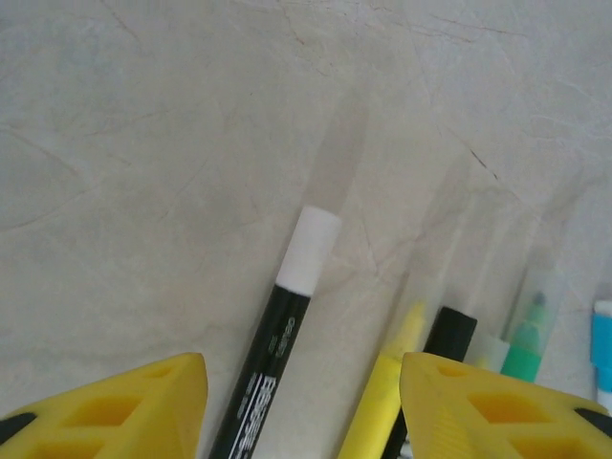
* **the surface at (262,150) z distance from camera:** 146 millimetres
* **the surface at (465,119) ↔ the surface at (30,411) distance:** 174 millimetres
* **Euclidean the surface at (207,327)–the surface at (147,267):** 32 millimetres
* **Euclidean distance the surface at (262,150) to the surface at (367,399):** 106 millimetres
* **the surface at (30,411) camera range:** 64 millimetres
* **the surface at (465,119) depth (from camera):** 163 millimetres
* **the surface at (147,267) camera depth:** 138 millimetres
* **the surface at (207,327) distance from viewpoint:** 142 millimetres
